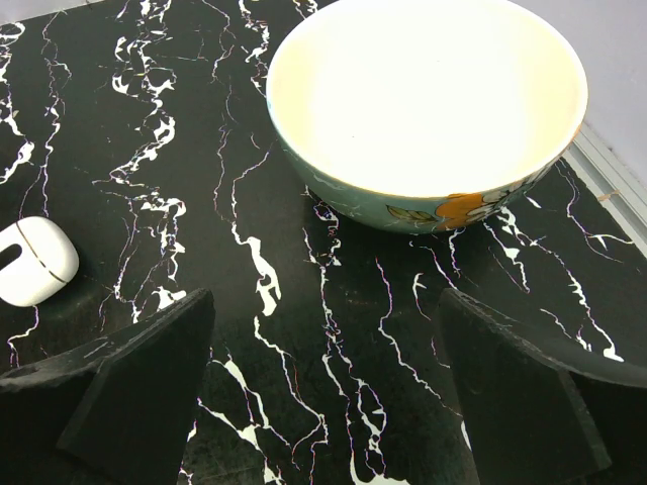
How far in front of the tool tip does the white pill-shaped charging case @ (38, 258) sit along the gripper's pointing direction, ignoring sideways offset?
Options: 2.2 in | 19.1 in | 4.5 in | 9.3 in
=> 2.2 in
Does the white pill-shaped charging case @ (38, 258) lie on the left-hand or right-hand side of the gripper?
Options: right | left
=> left
